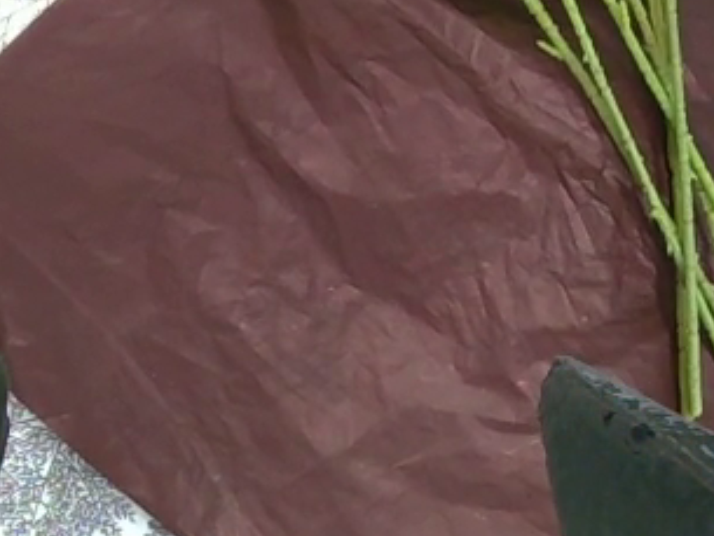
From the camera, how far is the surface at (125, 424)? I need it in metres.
Roughly 0.356 metres from the viewpoint.
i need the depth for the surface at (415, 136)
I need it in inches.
Depth: 17.0 inches.
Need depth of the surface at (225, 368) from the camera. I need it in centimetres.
37.5 centimetres, roughly.
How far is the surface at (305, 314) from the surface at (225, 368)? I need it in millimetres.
Just about 42 millimetres.
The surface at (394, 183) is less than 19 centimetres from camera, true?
no
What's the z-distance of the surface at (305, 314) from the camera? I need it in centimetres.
The camera is 39.2 centimetres from the surface at (305, 314).
